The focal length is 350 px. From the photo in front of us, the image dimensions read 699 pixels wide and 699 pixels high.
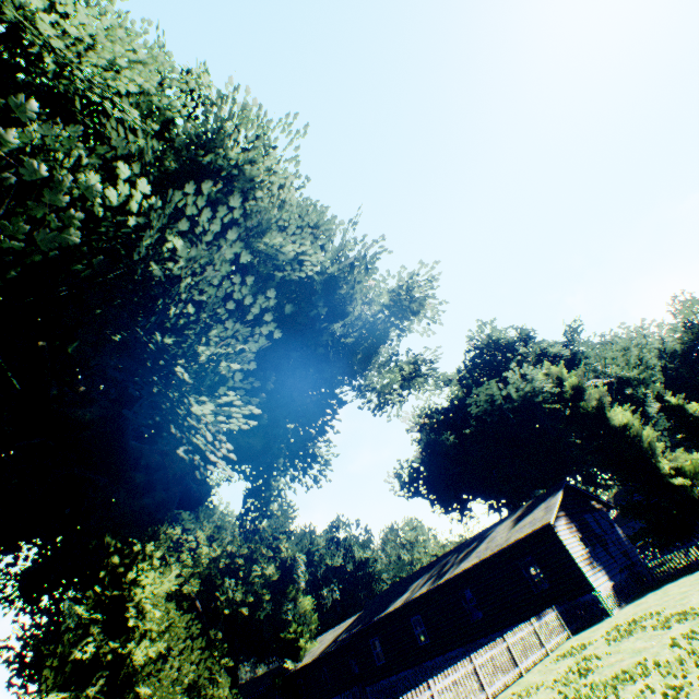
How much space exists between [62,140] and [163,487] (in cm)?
1450

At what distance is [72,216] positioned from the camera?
385 inches

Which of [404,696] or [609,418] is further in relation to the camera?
[609,418]

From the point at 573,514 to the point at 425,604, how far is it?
11959 mm

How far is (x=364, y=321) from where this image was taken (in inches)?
1193

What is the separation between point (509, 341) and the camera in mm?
44938

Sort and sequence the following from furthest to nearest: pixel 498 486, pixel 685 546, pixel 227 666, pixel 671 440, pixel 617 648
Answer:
pixel 671 440 > pixel 227 666 > pixel 498 486 > pixel 685 546 > pixel 617 648

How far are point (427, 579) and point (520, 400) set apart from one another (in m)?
18.2

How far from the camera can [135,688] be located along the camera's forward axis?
889 centimetres

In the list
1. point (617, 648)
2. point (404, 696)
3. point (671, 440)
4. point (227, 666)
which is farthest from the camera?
point (671, 440)

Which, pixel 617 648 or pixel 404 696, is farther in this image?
pixel 617 648

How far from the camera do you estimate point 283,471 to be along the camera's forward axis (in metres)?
28.8

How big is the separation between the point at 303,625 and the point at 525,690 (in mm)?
40350

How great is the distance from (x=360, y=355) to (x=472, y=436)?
15.9m

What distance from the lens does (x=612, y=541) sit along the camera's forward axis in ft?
76.1

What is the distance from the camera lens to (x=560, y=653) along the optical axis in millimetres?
14016

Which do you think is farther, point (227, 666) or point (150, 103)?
point (227, 666)

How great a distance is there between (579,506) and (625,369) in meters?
18.0

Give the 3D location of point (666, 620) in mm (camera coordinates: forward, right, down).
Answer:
(11609, 10539, 9015)

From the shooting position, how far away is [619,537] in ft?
79.8

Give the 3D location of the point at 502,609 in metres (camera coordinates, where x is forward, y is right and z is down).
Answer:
(20.97, 9.21, 15.63)

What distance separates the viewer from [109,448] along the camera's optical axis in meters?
15.9

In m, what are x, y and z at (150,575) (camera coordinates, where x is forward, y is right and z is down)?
(9.66, -5.51, 6.24)
